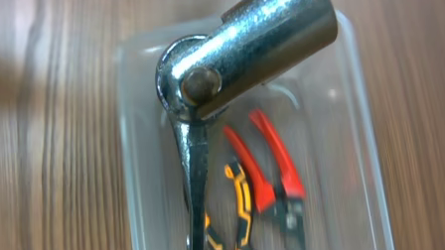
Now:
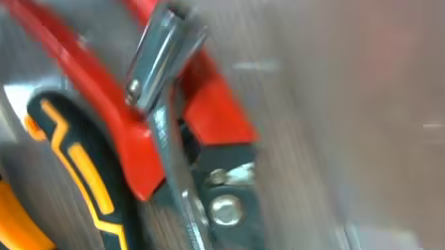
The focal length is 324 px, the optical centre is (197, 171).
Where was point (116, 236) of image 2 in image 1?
[247, 220]
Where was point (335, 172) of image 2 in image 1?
[329, 219]
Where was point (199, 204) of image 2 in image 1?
[282, 218]
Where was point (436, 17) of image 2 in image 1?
[371, 173]
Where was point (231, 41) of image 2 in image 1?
[300, 161]
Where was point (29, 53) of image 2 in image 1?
[223, 144]
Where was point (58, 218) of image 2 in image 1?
[211, 211]
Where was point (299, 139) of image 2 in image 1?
[318, 203]
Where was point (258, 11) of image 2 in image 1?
[312, 154]
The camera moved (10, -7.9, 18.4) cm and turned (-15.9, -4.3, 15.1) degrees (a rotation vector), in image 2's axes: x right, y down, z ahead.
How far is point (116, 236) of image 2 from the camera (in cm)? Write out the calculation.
In image 1: (247, 220)
Lens distortion: small
Corrected for the turn = (247, 220) rotated by (15.9, 4.3, -15.1) degrees = (272, 112)
Disparity in x = 272 − 116 = 156 px
Pixels from centre = 272 − 197 = 75 px
Depth = (focal length × move right − pixels from centre × move ahead) ÷ disparity = (324 × 10 − 75 × 18.4) ÷ 156 = (3240 − 1380) ÷ 156 = 1860 ÷ 156 = 11.9 cm
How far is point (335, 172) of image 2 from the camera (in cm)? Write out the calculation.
In image 1: (329, 219)
Lens distortion: small
Corrected for the turn = (329, 219) rotated by (15.9, 4.3, -15.1) degrees = (356, 88)
Disparity in y = 88 − 172 = -84 px
Pixels from centre = 88 − 171 = -83 px
Depth = (focal length × move down − pixels from centre × move ahead) ÷ disparity = (324 × (-7.9) − (-83) × 18.4) ÷ (-84) = (-2559.6 − (-1527.2)) ÷ (-84) = -1032.4 ÷ (-84) = 12.3 cm
